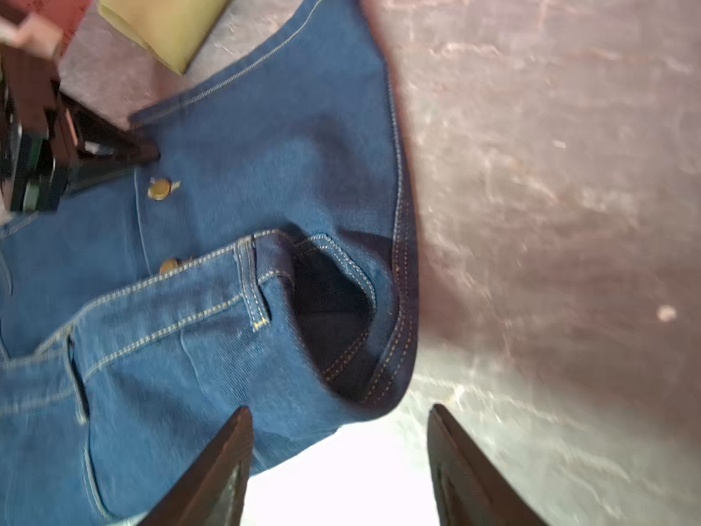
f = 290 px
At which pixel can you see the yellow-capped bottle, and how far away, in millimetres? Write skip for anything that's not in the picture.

skip

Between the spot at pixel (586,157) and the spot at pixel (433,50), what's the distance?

123 millimeters

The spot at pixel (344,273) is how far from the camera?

184 millimeters

